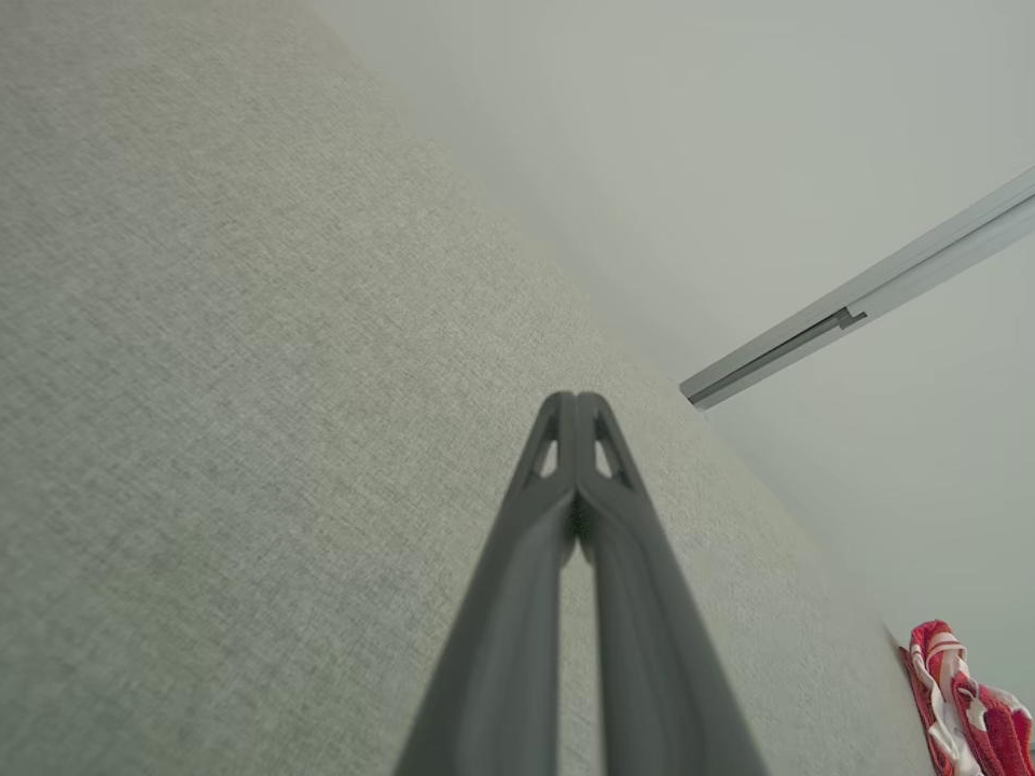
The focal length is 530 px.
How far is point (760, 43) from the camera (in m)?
0.561
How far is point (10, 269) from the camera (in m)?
0.148
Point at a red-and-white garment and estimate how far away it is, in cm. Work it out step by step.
Pixel: (975, 718)
Opposite edges: (921, 716), (1004, 692)
Apparent size = sqrt((1004 - 921)^2 + (716 - 692)^2) = 86 px
Real size: about 7.9 cm
Depth = focal length * real size / apparent size = 530 * 7.9 / 86 = 48.7 cm
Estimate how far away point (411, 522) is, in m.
0.202
